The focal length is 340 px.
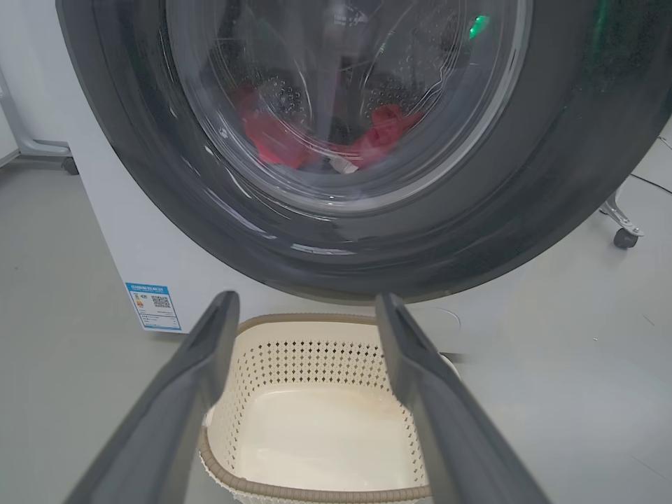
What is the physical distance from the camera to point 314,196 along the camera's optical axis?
1.339 feet

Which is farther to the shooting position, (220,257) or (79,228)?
(79,228)

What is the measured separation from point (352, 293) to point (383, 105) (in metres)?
0.222

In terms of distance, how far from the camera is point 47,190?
962mm

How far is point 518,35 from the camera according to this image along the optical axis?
32.2 centimetres

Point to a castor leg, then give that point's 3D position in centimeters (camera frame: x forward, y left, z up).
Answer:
(625, 235), at (100.7, -82.7, 4.7)

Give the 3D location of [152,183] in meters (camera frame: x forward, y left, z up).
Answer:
(0.370, 0.203, 0.077)

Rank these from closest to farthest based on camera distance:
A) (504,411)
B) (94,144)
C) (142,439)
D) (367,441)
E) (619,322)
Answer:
(142,439)
(94,144)
(367,441)
(504,411)
(619,322)

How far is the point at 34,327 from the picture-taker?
1.912ft

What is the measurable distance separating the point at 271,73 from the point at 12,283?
0.726 m

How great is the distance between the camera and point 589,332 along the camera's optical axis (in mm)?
737

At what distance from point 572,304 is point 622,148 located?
26.41 inches

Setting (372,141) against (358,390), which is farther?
(358,390)

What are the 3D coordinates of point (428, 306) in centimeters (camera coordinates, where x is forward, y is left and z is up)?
(52.6, -14.0, -8.3)

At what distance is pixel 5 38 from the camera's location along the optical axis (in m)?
0.832

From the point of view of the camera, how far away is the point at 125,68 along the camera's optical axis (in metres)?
0.323

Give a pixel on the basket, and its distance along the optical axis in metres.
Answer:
(298, 351), 0.513 metres

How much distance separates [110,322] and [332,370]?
1.418 feet

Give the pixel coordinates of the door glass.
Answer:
[277,139]

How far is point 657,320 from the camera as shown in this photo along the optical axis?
2.580ft
